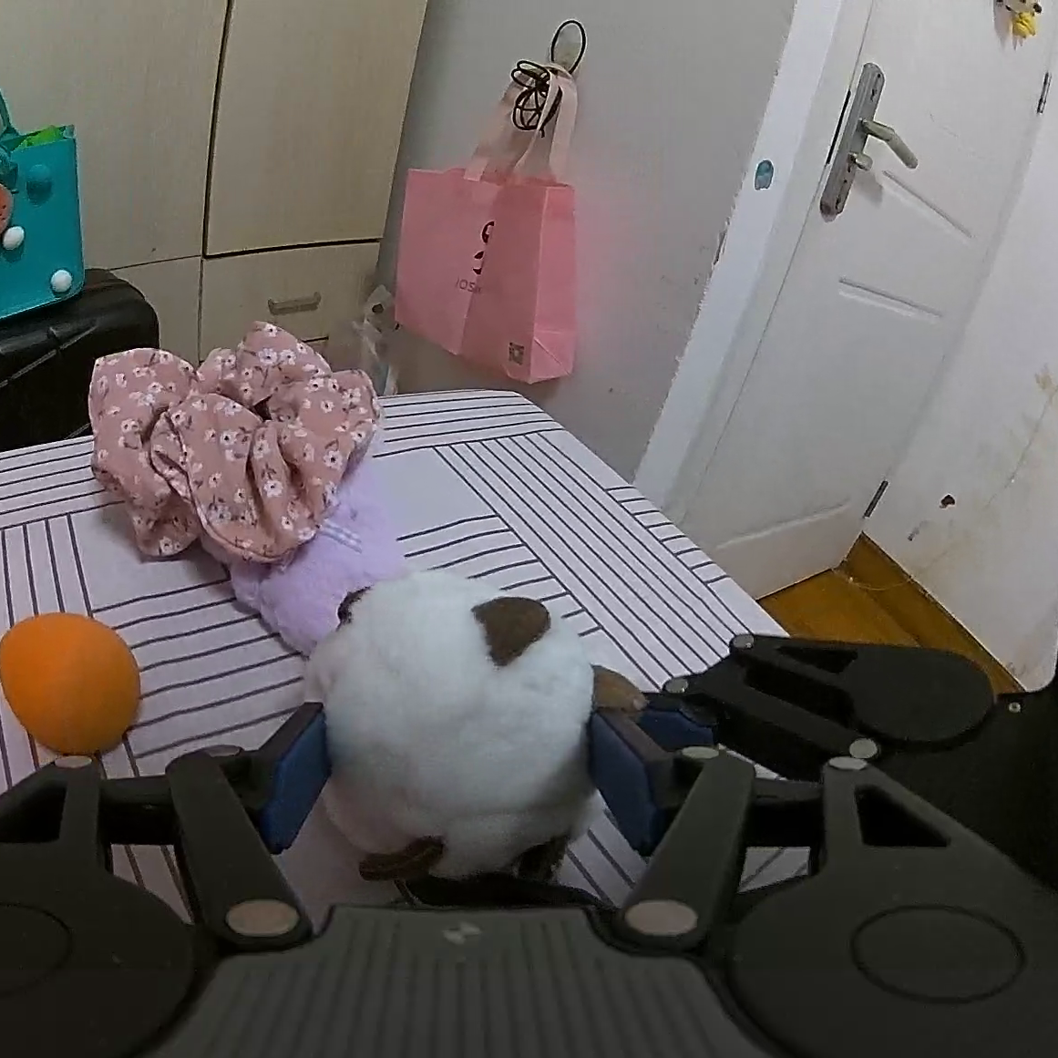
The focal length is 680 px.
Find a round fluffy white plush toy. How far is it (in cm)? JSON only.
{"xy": [457, 697], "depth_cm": 14.3}
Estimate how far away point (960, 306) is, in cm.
105.3
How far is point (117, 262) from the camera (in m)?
0.844
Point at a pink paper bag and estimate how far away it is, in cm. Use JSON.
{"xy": [487, 236], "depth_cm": 84.5}
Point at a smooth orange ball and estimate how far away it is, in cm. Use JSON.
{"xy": [66, 672], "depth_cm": 16.2}
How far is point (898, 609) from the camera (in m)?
1.454
